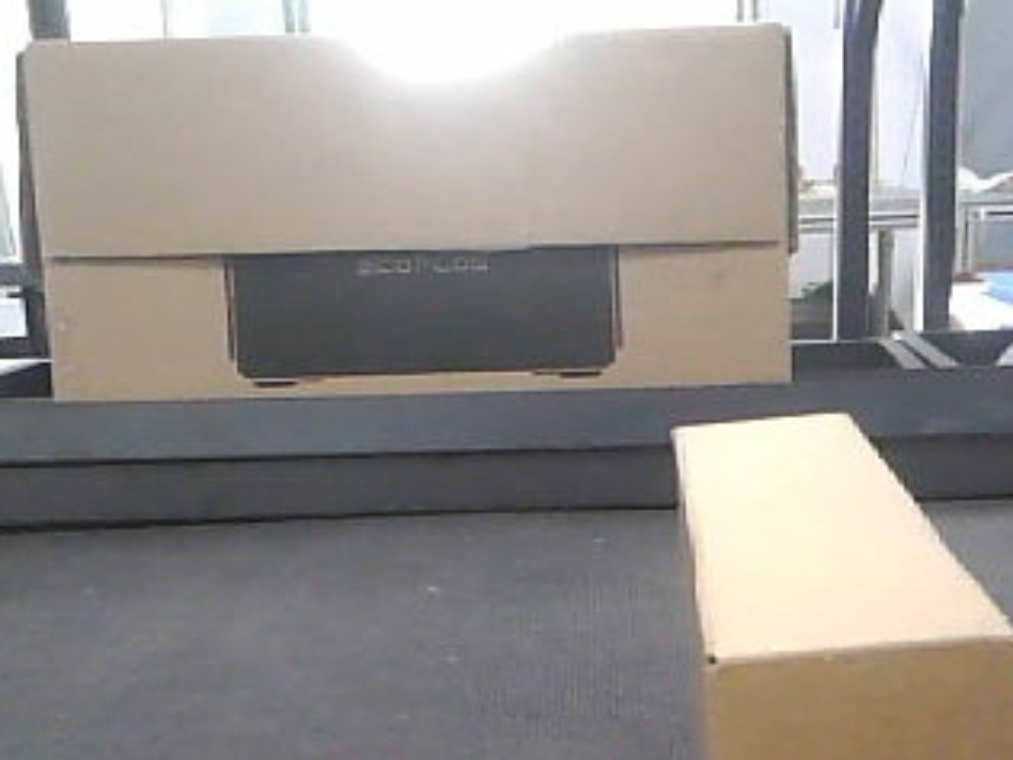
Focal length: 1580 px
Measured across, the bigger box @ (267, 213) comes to 191 millimeters.
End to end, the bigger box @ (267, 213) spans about 479 millimeters.
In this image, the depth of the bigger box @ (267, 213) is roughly 1012 millimeters.
